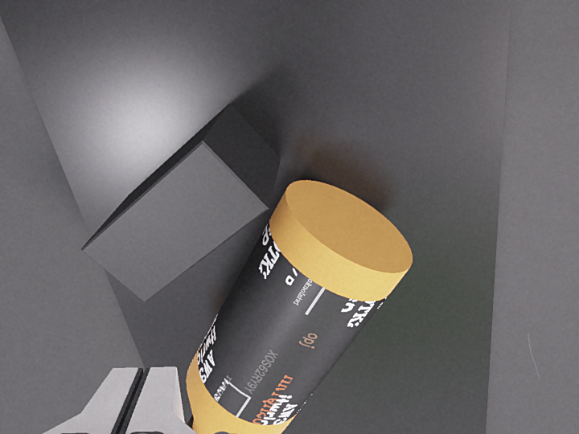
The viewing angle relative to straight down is 28 degrees.
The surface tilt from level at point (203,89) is 0 degrees.
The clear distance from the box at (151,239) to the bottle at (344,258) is 0.5 cm.
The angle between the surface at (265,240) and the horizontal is 75 degrees.
